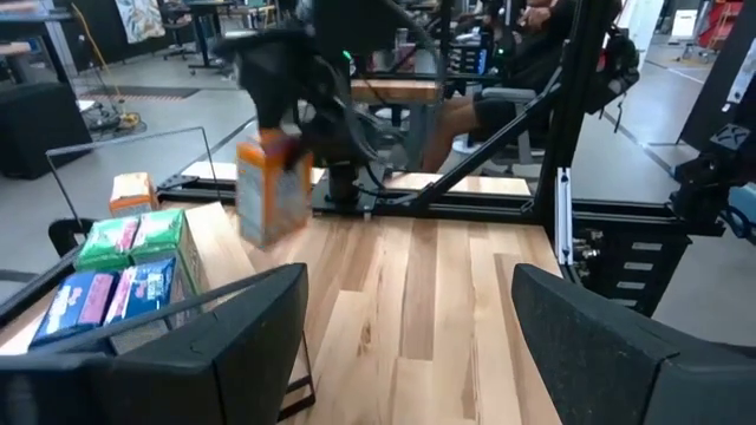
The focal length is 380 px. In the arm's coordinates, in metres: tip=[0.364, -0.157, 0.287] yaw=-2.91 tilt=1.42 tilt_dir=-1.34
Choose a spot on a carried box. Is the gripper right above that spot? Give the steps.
Carried box: pixel (274, 188)
Spot straight below the gripper: below the image
Gap right in the image ≈ -0.122 m
Gap up in the image ≈ 0.276 m
Image right, in the arm's axes = (cos(yaw), sin(yaw)) = (cos(-2.91), sin(-2.91)) = (-0.973, -0.230)
Image up, in the arm's axes = (-sin(yaw), cos(yaw)) = (0.230, -0.973)
Move = gap right × image right + gap up × image up = -0.122 × (-0.973, -0.230) + 0.276 × (0.230, -0.973) = (0.182, -0.240) m
Goal = tip + move = (0.364, -0.157) + (0.182, -0.240) = (0.546, -0.397) m
Distance to move = √(0.182² + (-0.240)²) = 0.301 m
Lined up (within 0.02 m)? 0.301 ≥ 0.02, so no
